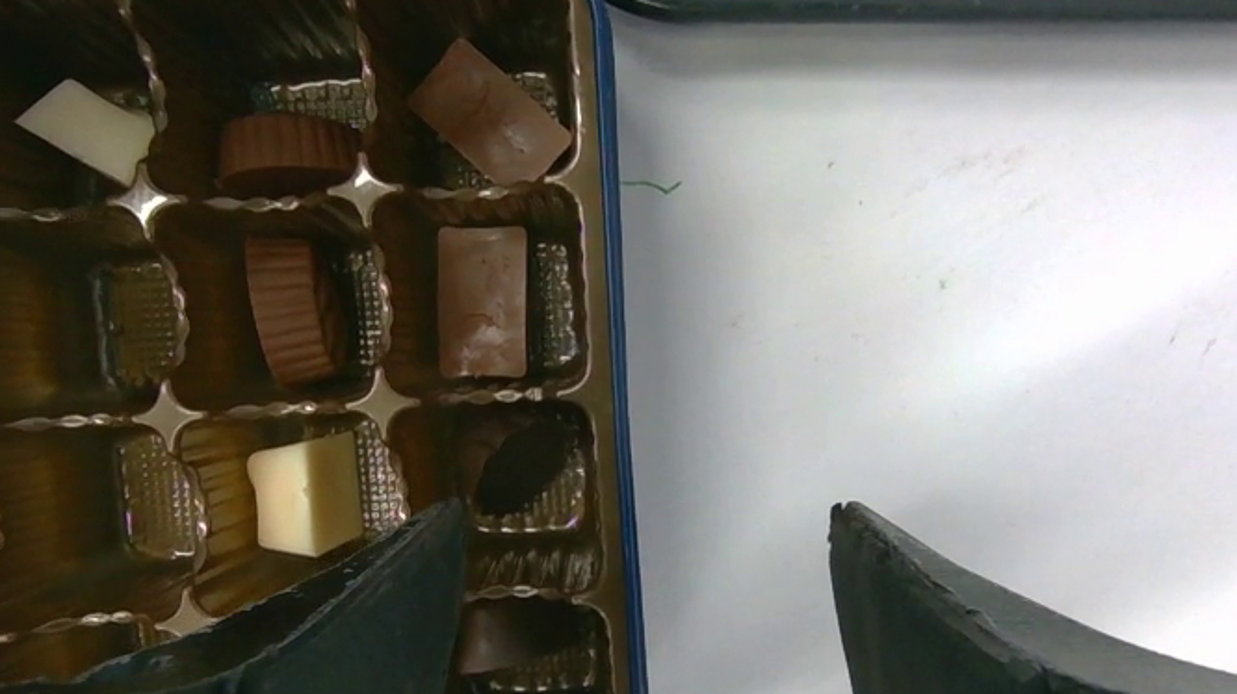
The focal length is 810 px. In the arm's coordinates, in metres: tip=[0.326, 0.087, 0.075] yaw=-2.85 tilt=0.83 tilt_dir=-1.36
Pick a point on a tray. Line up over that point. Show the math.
Tray: pixel (80, 401)
Where the gripper would land: (639, 506)
Error right in the picture ≈ -0.120 m
Error up in the picture ≈ 0.020 m
Picture right, in the arm's axes = (cos(yaw), sin(yaw)) = (cos(-2.85), sin(-2.85)) = (-0.958, -0.287)
Picture up, in the arm's axes = (-sin(yaw), cos(yaw)) = (0.287, -0.958)
Move = error right × picture right + error up × picture up = -0.120 × (-0.958, -0.287) + 0.020 × (0.287, -0.958) = (0.121, 0.015) m
New position = tip + move = (0.326, 0.087) + (0.121, 0.015) = (0.447, 0.102) m
Distance to move = √(0.121² + 0.015²) = 0.122 m
Lined up to begin with (within 0.02 m)? 0.122 ≥ 0.02, so no
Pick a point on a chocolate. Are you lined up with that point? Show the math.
Chocolate: pixel (468, 101)
Where the gripper would land: (639, 506)
Error right in the picture ≈ -0.036 m
Error up in the picture ≈ 0.088 m
Picture right, in the arm's axes = (cos(yaw), sin(yaw)) = (cos(-2.85), sin(-2.85)) = (-0.958, -0.287)
Picture up, in the arm's axes = (-sin(yaw), cos(yaw)) = (0.287, -0.958)
Move = error right × picture right + error up × picture up = -0.036 × (-0.958, -0.287) + 0.088 × (0.287, -0.958) = (0.060, -0.074) m
New position = tip + move = (0.326, 0.087) + (0.060, -0.074) = (0.386, 0.013) m
Distance to move = √(0.060² + (-0.074)²) = 0.095 m
Lined up (within 0.02 m)? 0.095 ≥ 0.02, so no
